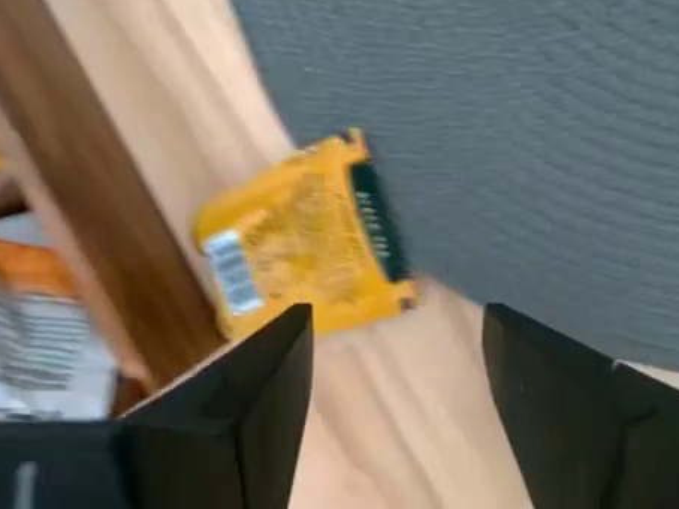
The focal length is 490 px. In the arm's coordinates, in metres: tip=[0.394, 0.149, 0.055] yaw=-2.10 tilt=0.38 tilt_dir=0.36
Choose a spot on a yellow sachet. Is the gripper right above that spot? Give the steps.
Yellow sachet: at (295, 234)
Where the gripper would land: (440, 280)
Error right in the image ≈ -0.049 m
Error up in the image ≈ 0.017 m
Image right, in the arm's axes = (cos(yaw), sin(yaw)) = (cos(-2.10), sin(-2.10)) = (-0.505, -0.863)
Image up, in the arm's axes = (-sin(yaw), cos(yaw)) = (0.863, -0.505)
Move = error right × image right + error up × image up = -0.049 × (-0.505, -0.863) + 0.017 × (0.863, -0.505) = (0.039, 0.034) m
Target = tip + move = (0.394, 0.149) + (0.039, 0.034) = (0.433, 0.183) m
Length of the move = √(0.039² + 0.034²) = 0.052 m
Lined up (within 0.02 m)? 0.052 ≥ 0.02, so no
